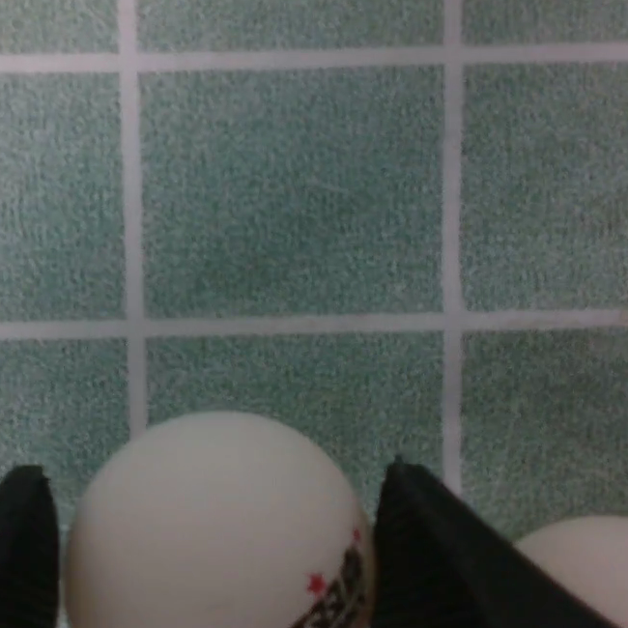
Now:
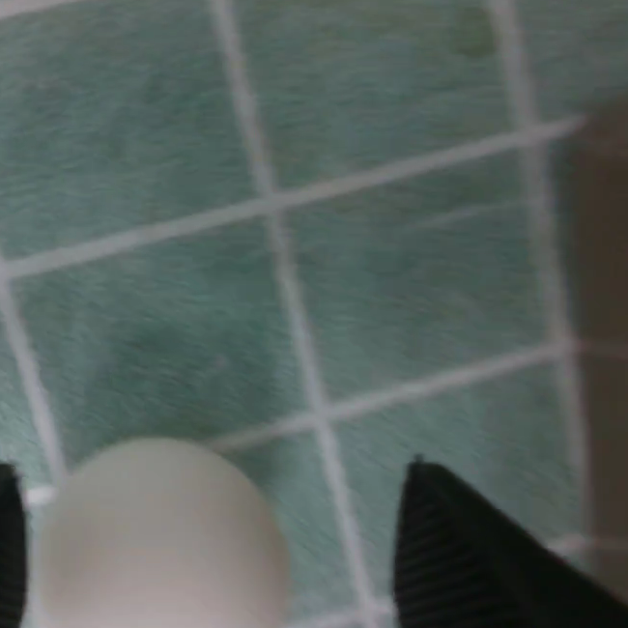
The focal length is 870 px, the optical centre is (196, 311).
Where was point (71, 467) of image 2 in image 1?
hidden
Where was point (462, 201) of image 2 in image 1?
out of view
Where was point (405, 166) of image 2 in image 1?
out of view
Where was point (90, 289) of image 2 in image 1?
[554, 362]
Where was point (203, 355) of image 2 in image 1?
out of view
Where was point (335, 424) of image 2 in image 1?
out of view
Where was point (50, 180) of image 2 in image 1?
[543, 237]
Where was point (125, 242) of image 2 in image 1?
[604, 321]
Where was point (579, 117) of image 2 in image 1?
out of view
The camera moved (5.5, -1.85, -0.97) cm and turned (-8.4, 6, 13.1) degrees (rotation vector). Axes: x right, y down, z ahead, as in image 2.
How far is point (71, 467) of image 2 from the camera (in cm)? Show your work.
Same point in image 1: hidden, so can't triangulate
Depth by eye ≈ 14.8 cm
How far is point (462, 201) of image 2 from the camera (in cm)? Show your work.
Same point in image 1: out of view, so can't triangulate
Depth by eye ≈ 15.2 cm
